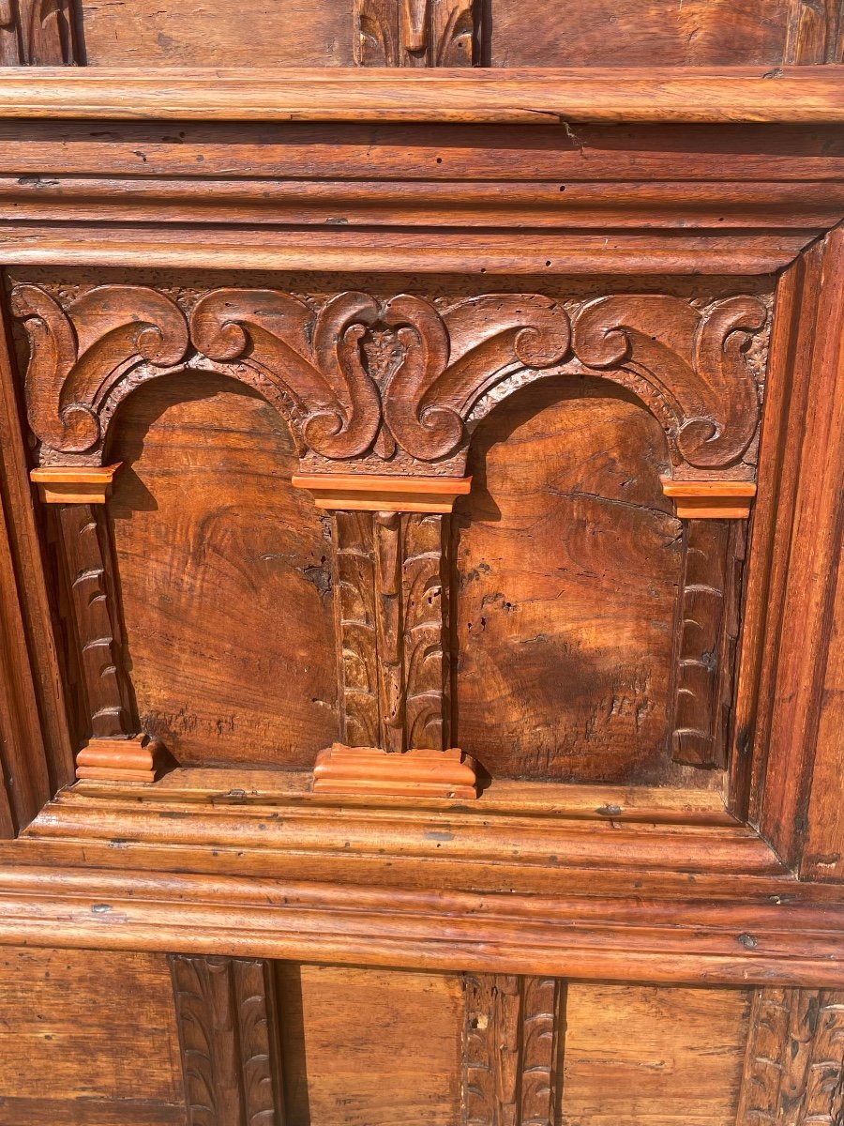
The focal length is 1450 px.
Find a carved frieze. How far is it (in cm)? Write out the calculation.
Location: (395, 368)
Edge pixels: (29, 362), (755, 379)
Apparent size = sqrt((755 - 29)^2 + (379 - 362)^2) = 726 px
Real size ≈ 39.6 cm
Distance from the camera = focal length * real size / apparent size = 1450 * 39.6 / 726 = 79.1 cm
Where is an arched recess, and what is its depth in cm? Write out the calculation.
Location: (567, 590)
Edge pixels: (564, 373), (574, 779)
Apparent size = sqrt((574 - 564)^2 + (779 - 373)^2) = 406 px
Real size ≈ 23.4 cm
Distance from the camera = focal length * real size / apparent size = 1450 * 23.4 / 406 = 83.6 cm
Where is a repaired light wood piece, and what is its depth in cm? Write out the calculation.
Location: (384, 491)
Edge pixels: (292, 482), (465, 494)
Apparent size = sqrt((465 - 292)^2 + (494 - 482)^2) = 173 px
Real size ≈ 9.7 cm
Distance from the camera = focal length * real size / apparent size = 1450 * 9.7 / 173 = 81.3 cm
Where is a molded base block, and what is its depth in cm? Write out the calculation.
Location: (394, 772)
Edge pixels: (314, 769), (474, 776)
Apparent size = sqrt((474 - 314)^2 + (776 - 769)^2) = 160 px
Real size ≈ 9.6 cm
Distance from the camera = focal length * real size / apparent size = 1450 * 9.6 / 160 = 87.0 cm
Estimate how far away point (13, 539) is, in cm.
82.7
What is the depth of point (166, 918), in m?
0.854
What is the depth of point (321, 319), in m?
0.781
